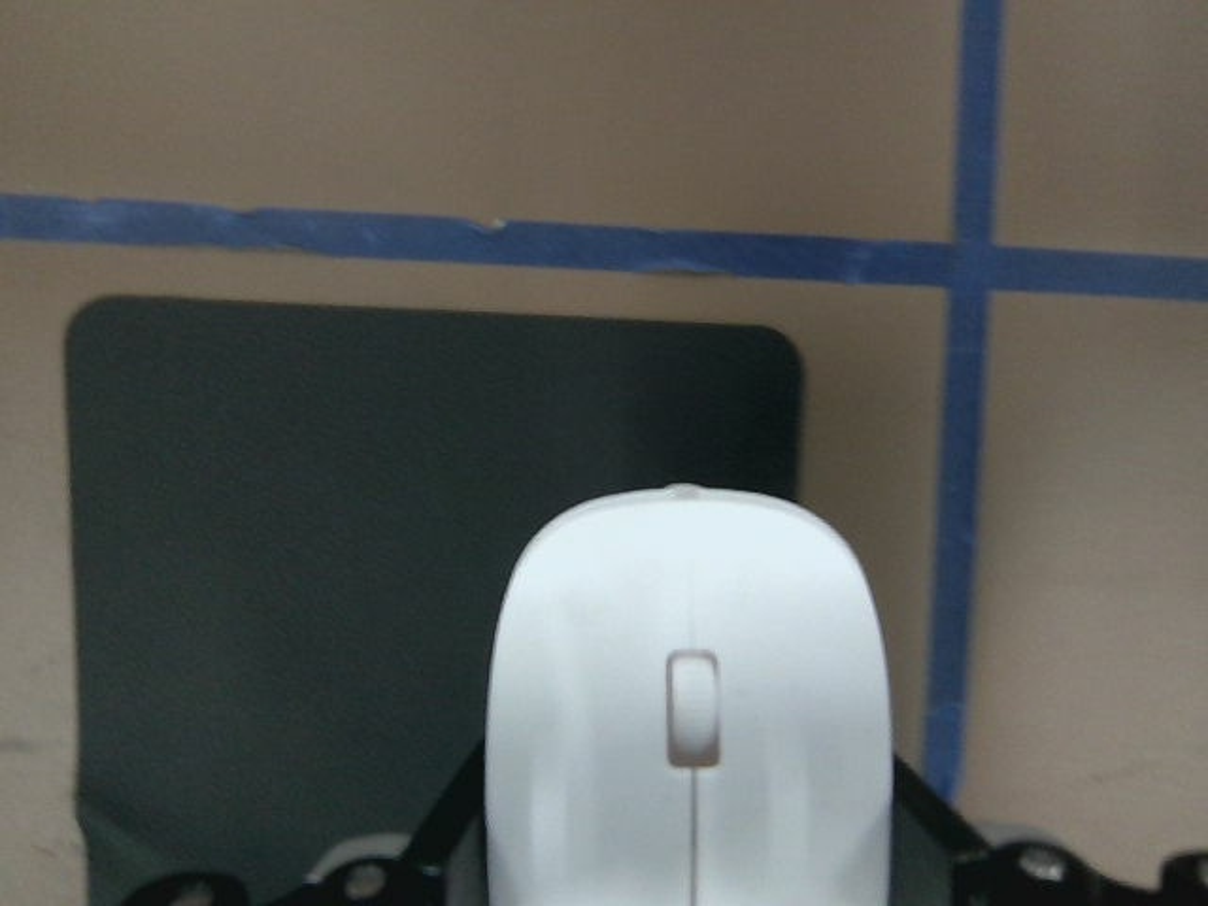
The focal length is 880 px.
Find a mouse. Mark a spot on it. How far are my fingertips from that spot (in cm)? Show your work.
Where the fingertips would meet: at (672, 769), depth: about 16.0 cm
Mouse: at (689, 746), depth: about 13.6 cm
Forward = object depth - fingertip depth = 13.6 - 16.0 = -2.4 cm
Right of the fingertips: about 0.1 cm
Down from the fingertips: about -1.2 cm
Distance = sqrt(forward^2 + right^2 + down^2) = sqrt((-2.4)^2 + 0.1^2 + (-1.2)^2) = 2.7 cm
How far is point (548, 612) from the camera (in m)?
0.140
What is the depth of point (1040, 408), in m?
0.206
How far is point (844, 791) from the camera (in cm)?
13.0
